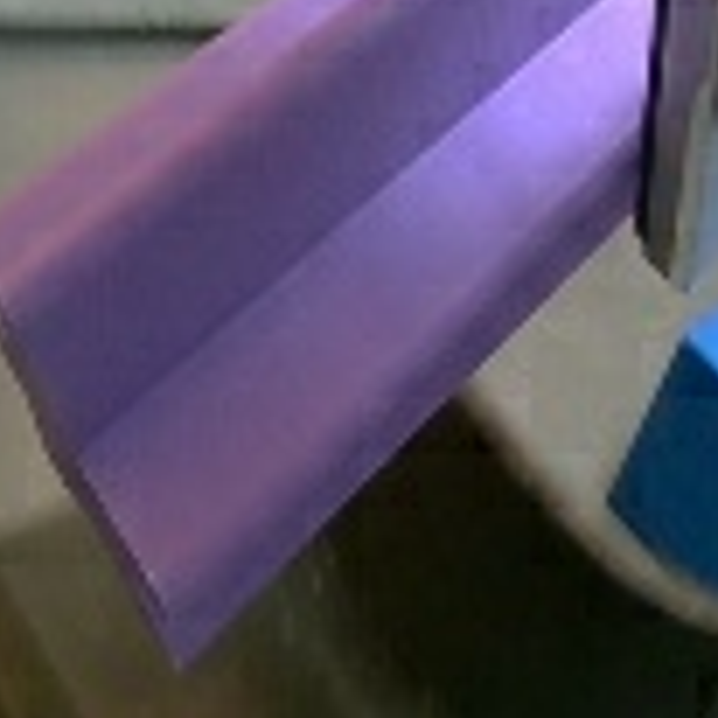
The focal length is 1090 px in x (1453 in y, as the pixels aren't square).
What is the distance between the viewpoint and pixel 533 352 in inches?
14.19

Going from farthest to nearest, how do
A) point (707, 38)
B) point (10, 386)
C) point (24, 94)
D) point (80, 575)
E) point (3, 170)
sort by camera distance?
point (24, 94) → point (3, 170) → point (10, 386) → point (80, 575) → point (707, 38)

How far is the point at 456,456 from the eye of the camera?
0.230 meters

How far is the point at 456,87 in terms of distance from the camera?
0.131 meters

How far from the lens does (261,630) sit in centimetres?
23.8

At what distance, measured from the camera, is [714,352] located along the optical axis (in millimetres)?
295

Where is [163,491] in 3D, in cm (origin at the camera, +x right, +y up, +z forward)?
(-1.9, -1.0, 11.5)

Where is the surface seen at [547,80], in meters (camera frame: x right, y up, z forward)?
(0.024, 0.026, 0.134)

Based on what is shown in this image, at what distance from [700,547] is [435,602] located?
10.2 centimetres

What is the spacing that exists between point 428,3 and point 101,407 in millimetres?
49

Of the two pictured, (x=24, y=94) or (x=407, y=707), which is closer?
(x=407, y=707)

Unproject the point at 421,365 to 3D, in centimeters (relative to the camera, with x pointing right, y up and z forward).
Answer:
(0.7, 0.0, 11.8)

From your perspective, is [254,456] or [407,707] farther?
[407,707]

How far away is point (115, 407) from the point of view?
0.390ft

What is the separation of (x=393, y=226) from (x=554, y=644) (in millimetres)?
112

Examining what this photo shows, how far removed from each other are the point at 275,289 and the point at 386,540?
13.0 centimetres

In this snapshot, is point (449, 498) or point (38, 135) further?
point (38, 135)

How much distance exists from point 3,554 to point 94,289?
13.0cm

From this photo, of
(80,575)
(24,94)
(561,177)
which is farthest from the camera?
(24,94)

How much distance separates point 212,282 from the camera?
120 millimetres

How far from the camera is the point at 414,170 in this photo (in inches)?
5.13

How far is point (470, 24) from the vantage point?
12.9 cm

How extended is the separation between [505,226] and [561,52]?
2.5 centimetres
